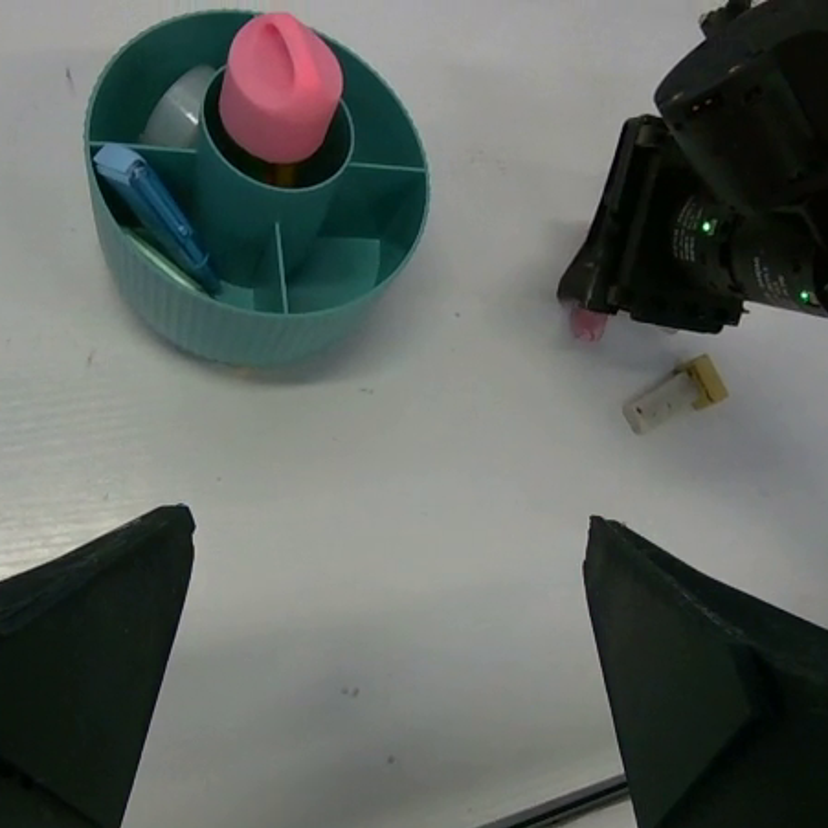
The distance from the fingertips to the teal container near [362, 206] is 247 mm.
